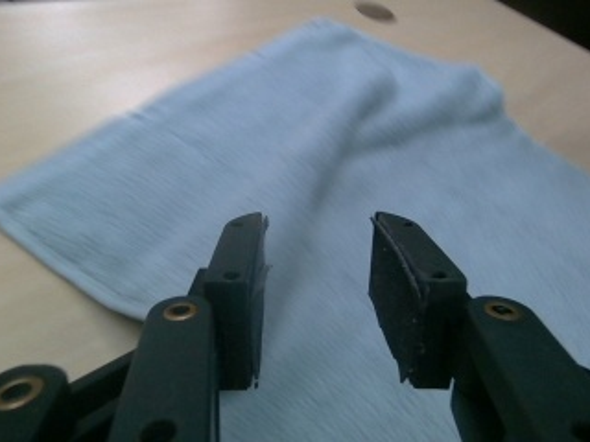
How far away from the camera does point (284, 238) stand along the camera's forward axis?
8.86 inches

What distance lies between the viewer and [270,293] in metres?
0.20

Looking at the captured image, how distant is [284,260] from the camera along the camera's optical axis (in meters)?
0.22

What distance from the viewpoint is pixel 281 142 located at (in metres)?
0.28

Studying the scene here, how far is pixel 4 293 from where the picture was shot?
6.70 inches

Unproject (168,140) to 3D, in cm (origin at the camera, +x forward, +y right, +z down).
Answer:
(25.4, -8.1, -5.1)

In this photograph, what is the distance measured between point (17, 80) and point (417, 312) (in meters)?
0.30

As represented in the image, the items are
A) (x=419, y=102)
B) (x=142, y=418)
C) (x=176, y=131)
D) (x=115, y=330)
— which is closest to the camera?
(x=142, y=418)

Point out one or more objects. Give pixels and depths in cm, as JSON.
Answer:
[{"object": "towel", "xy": [305, 129], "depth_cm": 29.2}]

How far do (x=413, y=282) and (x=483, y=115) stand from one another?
1.074 ft

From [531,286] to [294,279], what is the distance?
0.15 m

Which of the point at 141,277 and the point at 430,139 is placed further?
the point at 430,139

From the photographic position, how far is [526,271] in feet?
0.82

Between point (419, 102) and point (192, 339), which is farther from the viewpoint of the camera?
point (419, 102)

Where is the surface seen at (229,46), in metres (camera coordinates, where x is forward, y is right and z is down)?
(0.342, -0.057, -0.150)

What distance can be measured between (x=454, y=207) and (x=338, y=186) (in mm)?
81

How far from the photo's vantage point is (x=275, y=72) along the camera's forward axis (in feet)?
1.09

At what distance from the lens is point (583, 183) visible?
0.33 metres
